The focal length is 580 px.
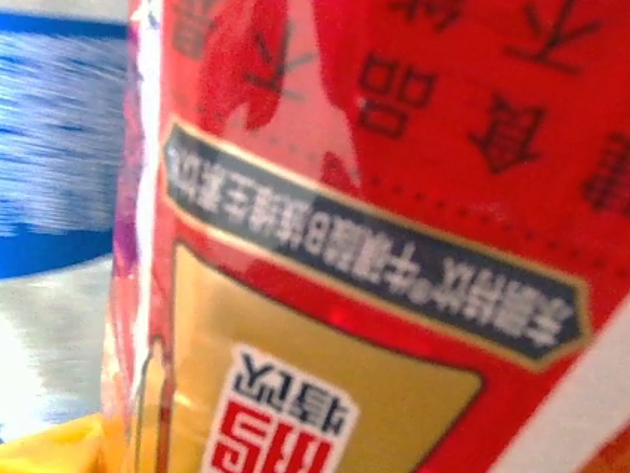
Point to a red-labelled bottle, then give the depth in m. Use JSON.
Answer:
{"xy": [444, 170], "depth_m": 0.043}

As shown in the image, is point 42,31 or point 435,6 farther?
point 42,31

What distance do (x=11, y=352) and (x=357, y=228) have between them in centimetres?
8.0

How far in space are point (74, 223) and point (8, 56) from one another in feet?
0.091

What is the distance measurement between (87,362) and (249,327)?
0.226 ft

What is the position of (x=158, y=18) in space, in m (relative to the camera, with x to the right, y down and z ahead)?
(-0.014, -0.019, 0.051)

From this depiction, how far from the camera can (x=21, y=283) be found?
96 millimetres

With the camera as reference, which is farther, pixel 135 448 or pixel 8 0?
pixel 8 0

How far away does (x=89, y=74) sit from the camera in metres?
0.093

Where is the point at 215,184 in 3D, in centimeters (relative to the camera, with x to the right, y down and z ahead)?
(-0.9, -0.5, 5.0)

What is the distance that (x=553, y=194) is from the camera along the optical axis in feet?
0.138

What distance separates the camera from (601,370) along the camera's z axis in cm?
4.6

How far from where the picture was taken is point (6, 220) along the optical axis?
0.091 meters

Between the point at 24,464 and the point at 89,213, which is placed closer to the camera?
the point at 24,464

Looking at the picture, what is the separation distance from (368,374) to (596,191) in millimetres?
23

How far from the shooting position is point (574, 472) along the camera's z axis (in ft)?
0.164

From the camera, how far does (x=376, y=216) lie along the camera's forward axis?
0.046 metres

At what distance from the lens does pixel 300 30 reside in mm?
43
